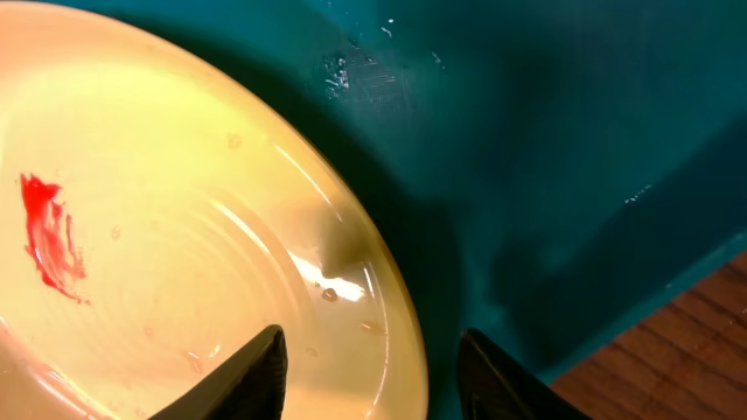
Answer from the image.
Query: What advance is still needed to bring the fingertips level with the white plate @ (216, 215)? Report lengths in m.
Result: 0.022
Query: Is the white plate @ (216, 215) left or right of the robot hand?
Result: left
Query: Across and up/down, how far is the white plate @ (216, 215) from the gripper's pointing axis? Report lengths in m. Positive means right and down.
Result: -0.043, -0.026
